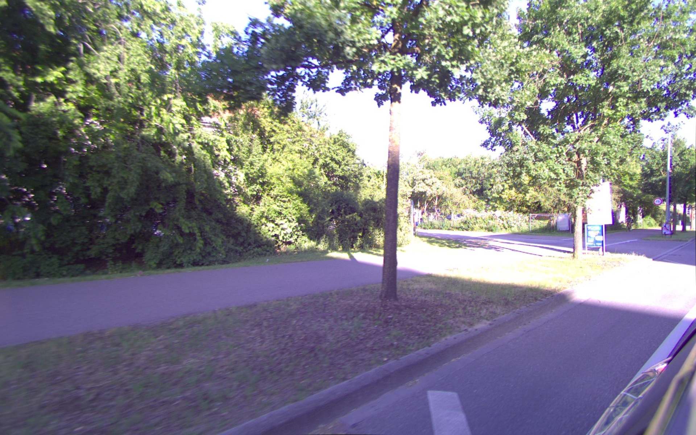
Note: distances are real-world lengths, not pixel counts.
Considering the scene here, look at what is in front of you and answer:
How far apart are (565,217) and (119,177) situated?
3736cm

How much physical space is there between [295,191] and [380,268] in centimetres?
557

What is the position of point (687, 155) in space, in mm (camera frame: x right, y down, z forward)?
(29305, -4711, 30600)

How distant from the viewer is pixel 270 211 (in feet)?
44.6

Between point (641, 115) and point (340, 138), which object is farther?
point (340, 138)

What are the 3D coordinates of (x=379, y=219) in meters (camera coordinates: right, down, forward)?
(1.72, 0.30, 17.08)

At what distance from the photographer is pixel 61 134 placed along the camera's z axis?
9.11 meters

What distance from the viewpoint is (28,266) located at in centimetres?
889

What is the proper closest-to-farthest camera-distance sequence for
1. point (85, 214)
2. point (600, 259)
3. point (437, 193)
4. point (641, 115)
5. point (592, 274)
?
1. point (592, 274)
2. point (85, 214)
3. point (600, 259)
4. point (641, 115)
5. point (437, 193)

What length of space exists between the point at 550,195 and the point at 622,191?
1619 centimetres

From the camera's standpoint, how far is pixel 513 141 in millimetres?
11997

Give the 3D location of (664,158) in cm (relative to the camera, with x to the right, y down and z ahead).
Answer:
(2778, -454, 3116)

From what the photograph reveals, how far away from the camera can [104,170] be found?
906 centimetres

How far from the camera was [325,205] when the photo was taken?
16.0 m

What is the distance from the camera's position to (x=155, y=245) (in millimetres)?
10638

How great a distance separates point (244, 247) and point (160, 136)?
471 cm

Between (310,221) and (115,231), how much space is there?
266 inches

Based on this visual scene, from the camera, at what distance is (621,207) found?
148 feet

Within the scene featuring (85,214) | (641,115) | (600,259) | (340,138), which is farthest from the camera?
(340,138)

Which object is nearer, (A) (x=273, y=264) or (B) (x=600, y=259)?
(A) (x=273, y=264)

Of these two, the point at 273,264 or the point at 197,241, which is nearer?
the point at 273,264

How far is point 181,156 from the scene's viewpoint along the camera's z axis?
10686 millimetres

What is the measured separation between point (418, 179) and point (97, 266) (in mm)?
35153
